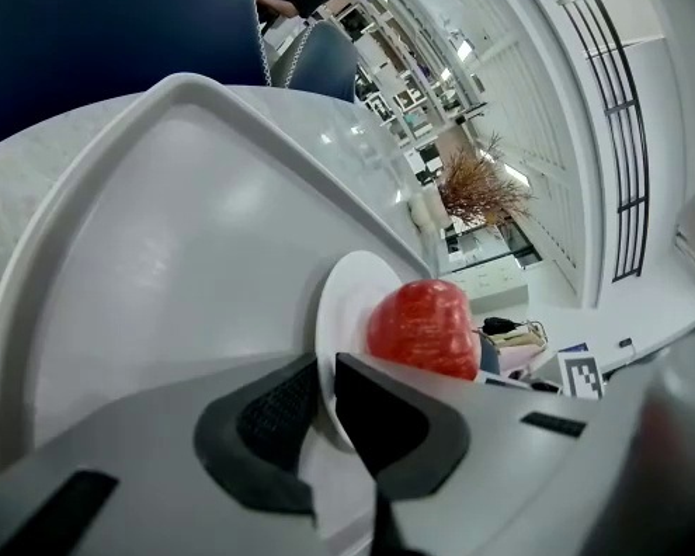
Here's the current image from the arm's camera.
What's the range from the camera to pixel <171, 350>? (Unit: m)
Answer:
Close to 0.067 m.
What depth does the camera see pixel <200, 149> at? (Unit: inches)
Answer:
Estimated at 3.4 in.
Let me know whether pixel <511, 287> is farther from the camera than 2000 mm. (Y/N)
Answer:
Y
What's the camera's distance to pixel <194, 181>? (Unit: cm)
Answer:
That's 8.4 cm.
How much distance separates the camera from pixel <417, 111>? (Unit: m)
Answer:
The camera is 1.990 m from pixel <417, 111>.
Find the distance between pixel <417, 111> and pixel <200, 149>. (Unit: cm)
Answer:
roughly 279.5 cm
